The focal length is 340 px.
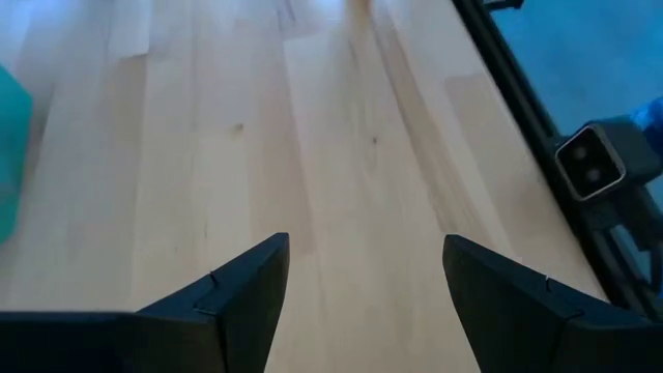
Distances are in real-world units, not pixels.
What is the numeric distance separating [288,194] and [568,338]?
0.760 feet

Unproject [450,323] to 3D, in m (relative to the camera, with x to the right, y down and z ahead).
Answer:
(0.078, 0.090, 0.225)

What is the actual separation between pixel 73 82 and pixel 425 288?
15.55 inches

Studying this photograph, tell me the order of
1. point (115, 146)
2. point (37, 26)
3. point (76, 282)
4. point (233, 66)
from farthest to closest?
point (37, 26), point (233, 66), point (115, 146), point (76, 282)

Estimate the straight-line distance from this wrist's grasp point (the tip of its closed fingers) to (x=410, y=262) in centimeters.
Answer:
14.6

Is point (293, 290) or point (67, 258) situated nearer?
point (293, 290)

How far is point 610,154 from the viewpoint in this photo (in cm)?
21.3

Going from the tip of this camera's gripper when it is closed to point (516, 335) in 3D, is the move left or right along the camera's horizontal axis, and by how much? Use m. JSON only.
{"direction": "right", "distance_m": 0.028}

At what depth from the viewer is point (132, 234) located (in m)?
0.266

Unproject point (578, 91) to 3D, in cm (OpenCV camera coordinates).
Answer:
(94.0, -37.8, 127.7)

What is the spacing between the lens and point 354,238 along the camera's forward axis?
0.254 meters

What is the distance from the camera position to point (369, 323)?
0.228 meters

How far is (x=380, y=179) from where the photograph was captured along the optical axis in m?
0.274

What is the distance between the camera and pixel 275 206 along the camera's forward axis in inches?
10.60

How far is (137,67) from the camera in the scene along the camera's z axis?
1.136 feet

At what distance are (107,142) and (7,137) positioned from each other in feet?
0.253

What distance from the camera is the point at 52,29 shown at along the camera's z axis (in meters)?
0.380

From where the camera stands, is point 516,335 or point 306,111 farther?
point 306,111

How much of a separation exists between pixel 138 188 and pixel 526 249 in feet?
1.031

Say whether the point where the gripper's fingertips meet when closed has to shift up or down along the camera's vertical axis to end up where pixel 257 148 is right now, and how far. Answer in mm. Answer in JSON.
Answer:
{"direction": "up", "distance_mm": 55}

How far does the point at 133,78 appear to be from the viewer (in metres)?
0.340

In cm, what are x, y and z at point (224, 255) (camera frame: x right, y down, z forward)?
(-8.4, 5.0, 25.4)

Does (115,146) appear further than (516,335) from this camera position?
Yes

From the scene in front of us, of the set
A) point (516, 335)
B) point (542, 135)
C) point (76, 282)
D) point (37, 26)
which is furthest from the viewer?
point (37, 26)

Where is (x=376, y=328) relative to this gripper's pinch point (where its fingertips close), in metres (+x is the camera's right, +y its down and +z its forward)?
(0.018, 0.075, 0.116)

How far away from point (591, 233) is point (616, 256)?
0.021 meters

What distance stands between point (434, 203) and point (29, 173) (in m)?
0.354
